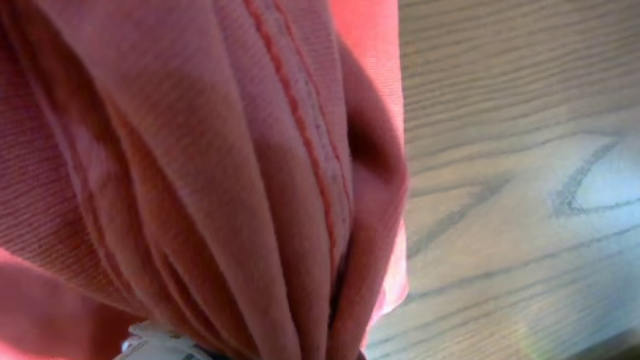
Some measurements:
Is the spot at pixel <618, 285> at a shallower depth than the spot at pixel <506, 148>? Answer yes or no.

No.

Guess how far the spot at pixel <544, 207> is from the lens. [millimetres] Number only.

275

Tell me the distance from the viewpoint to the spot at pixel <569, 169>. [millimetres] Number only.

274

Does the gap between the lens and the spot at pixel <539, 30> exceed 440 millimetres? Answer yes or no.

No.

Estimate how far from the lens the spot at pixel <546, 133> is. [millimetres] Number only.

258

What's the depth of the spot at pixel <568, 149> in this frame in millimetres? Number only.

268

